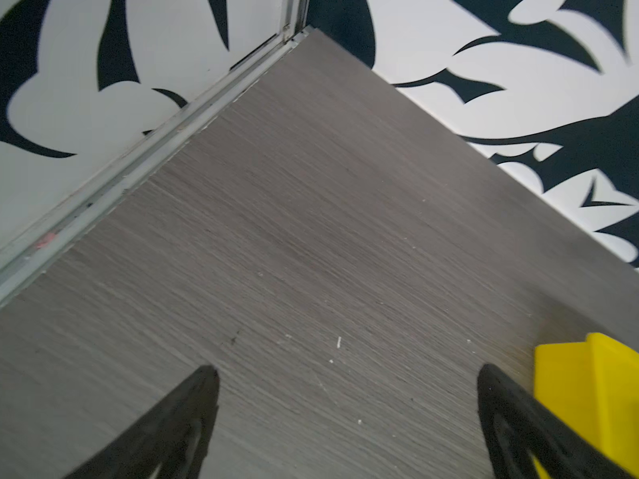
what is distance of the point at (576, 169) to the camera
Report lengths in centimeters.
41.5cm

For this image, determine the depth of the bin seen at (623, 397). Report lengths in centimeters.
33.4cm

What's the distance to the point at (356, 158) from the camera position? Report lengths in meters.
0.372m

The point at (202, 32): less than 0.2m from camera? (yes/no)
no

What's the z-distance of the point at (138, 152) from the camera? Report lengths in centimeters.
34.2cm

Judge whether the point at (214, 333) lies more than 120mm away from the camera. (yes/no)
yes

